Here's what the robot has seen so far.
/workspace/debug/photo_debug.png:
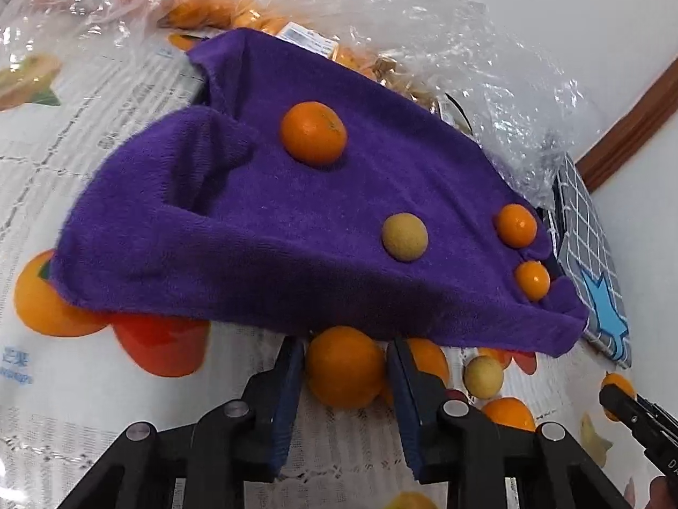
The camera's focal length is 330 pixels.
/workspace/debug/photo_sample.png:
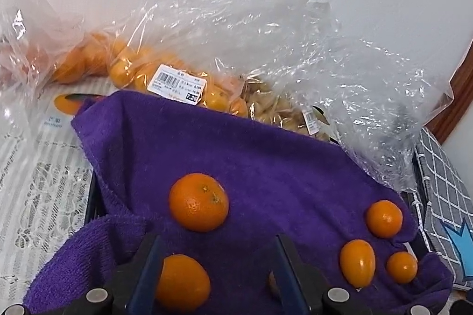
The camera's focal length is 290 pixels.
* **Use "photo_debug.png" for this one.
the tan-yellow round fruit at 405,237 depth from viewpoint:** 18 centimeters.
